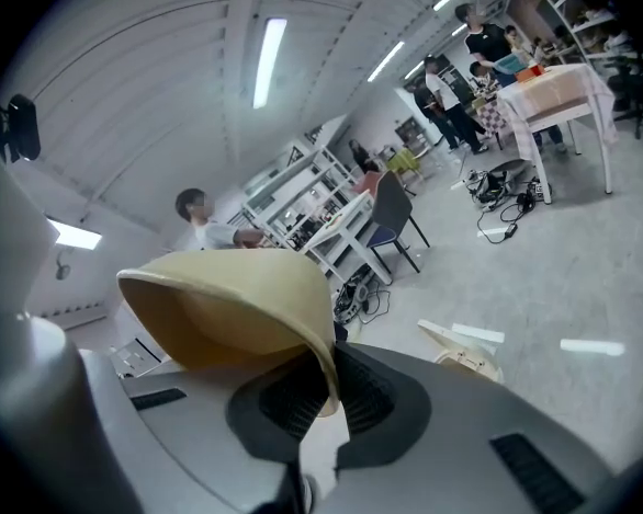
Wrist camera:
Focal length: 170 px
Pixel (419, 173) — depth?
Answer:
I'd estimate 294.3 cm.
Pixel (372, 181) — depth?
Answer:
I'd estimate 227.3 cm.
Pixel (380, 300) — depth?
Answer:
I'd estimate 138.2 cm.
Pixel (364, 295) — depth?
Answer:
I'd estimate 155.6 cm.
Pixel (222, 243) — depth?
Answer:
I'd estimate 89.3 cm.
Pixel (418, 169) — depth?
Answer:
I'd estimate 289.4 cm.
